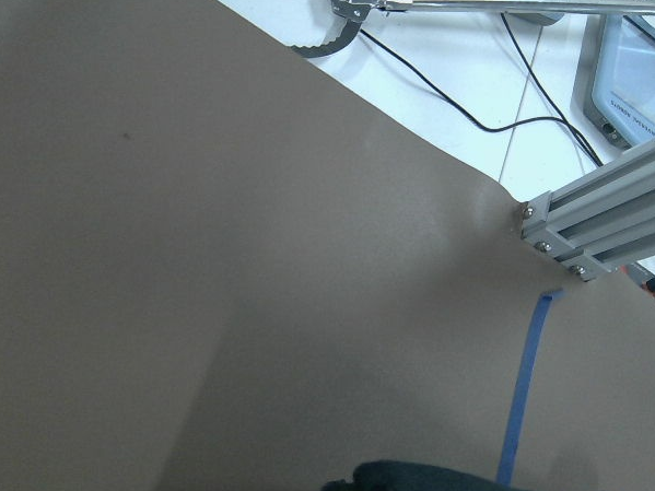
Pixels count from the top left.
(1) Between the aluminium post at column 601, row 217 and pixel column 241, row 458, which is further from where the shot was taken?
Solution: the aluminium post at column 601, row 217
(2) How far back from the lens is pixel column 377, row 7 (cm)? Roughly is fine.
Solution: 50 cm, roughly.
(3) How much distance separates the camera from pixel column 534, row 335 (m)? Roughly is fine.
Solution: It's roughly 0.34 m from the lens.
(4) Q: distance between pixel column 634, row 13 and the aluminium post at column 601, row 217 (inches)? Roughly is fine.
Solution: About 19 in, straight-line.
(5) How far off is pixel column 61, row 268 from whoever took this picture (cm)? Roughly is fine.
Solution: Close to 24 cm.
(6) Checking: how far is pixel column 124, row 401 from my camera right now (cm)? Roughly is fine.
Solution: Somewhere near 23 cm.
